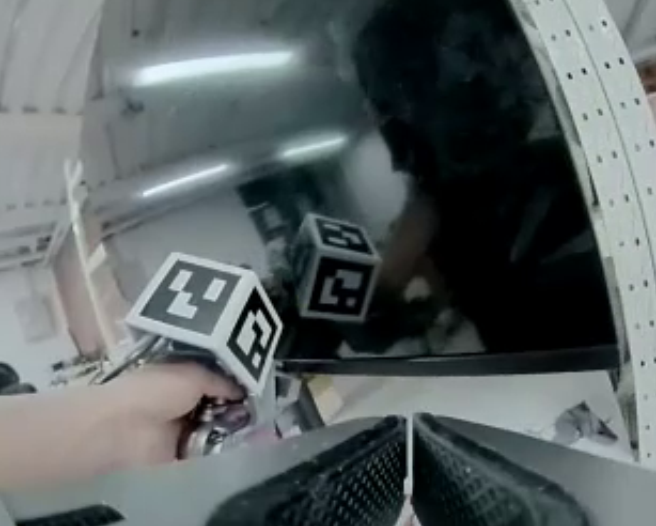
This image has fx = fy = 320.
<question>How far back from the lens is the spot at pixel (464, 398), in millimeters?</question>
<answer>880 mm</answer>
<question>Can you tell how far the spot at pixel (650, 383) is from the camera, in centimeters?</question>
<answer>33.4 cm</answer>
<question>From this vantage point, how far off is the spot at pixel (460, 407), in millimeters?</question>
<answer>846 mm</answer>
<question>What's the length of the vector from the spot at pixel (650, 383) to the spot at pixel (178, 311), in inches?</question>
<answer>24.7 in</answer>
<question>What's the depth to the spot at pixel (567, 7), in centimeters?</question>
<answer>31.8 cm</answer>
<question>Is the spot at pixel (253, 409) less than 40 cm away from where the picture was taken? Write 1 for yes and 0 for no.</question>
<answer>1</answer>
